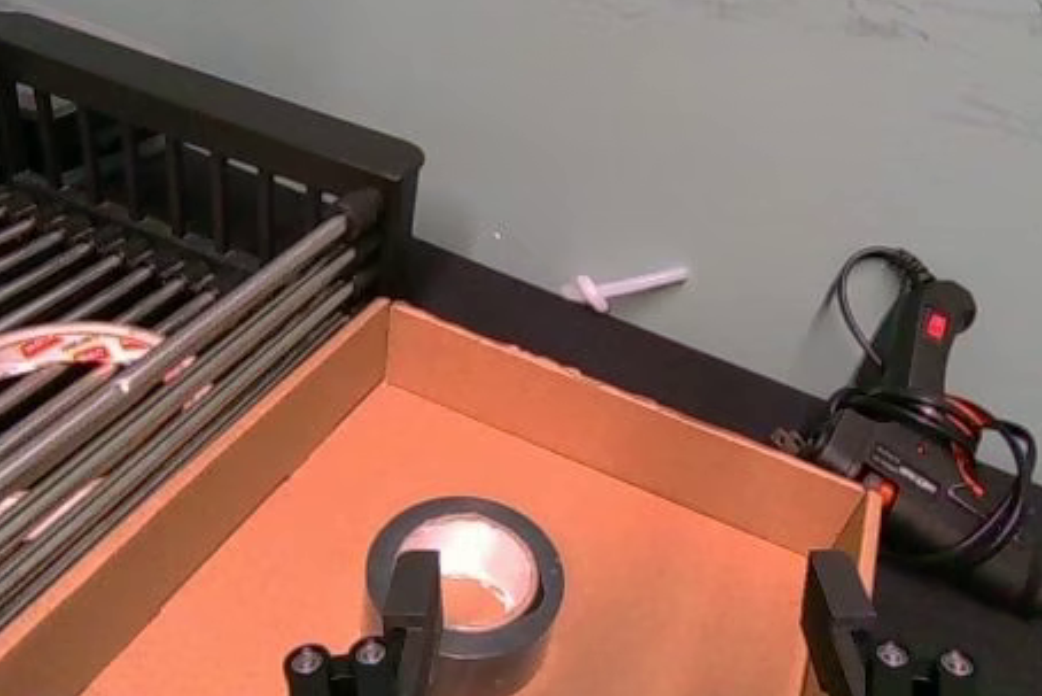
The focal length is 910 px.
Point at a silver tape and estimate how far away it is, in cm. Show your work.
Position in the image: (492, 547)
Endpoints: (420, 504), (525, 682)
Span in pixels = sqrt((525 - 420)^2 + (682 - 504)^2) = 207 px
Real span: about 6.2 cm
Depth = focal length * real span / span in pixels = 910 * 6.2 / 207 = 27.3 cm
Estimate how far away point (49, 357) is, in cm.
32.3
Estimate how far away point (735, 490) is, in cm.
33.4
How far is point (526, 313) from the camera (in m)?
0.434
